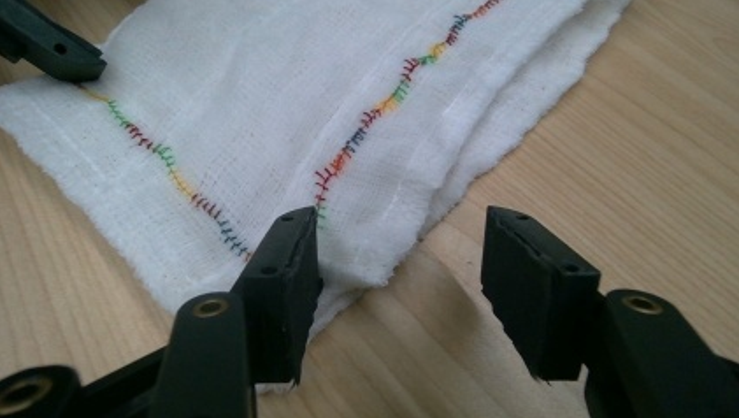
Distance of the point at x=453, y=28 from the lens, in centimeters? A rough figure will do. Maybe 16 cm.
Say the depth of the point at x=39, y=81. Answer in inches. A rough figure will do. Looks like 5 in.
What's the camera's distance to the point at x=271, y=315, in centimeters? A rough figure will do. 6 cm from the camera.
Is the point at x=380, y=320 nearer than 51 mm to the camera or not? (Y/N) N
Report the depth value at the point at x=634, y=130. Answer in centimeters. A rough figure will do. Close to 15 cm.
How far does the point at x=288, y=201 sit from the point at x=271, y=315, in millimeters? It comes to 42 mm.
